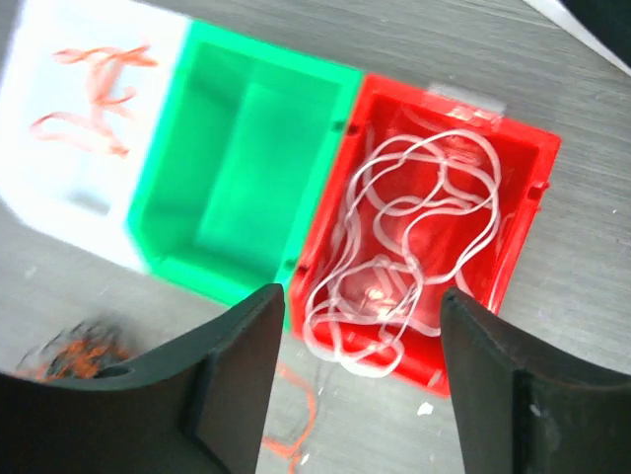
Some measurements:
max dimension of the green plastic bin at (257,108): 18 centimetres
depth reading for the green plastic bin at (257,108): 34 centimetres
